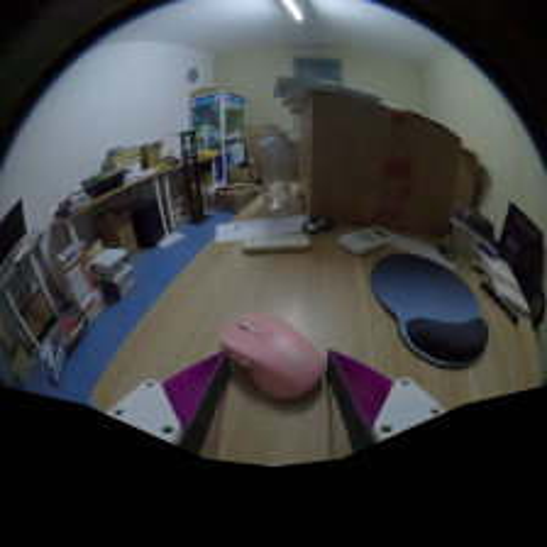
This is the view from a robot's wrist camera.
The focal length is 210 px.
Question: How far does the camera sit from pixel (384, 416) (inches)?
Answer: 2.6 in

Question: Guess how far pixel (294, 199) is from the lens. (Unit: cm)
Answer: 64.7 cm

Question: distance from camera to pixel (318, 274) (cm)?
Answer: 32.0 cm

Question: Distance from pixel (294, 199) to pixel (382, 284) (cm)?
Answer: 44.6 cm

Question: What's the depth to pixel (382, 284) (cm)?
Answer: 29.1 cm

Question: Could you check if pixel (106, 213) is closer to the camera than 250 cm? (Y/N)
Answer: Y

